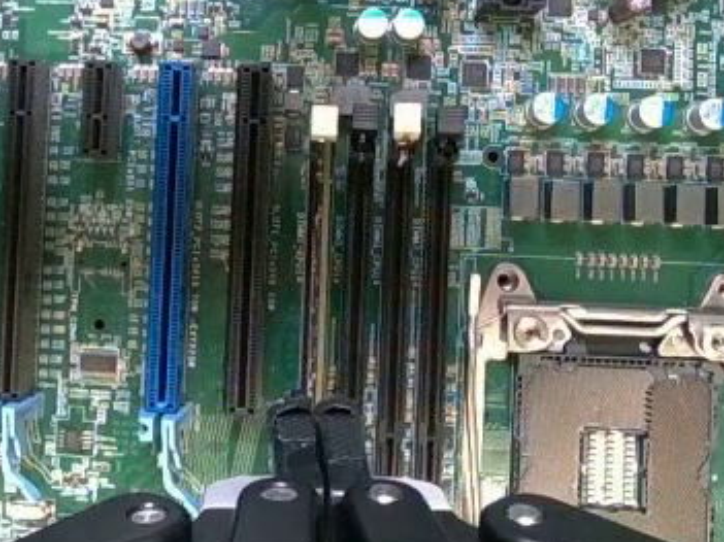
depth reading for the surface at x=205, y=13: 21.1 cm
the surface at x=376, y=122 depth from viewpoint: 19.6 cm
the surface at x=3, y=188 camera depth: 20.2 cm
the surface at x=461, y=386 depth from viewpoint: 21.8 cm
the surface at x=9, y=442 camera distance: 19.9 cm
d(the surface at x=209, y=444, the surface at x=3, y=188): 8.7 cm
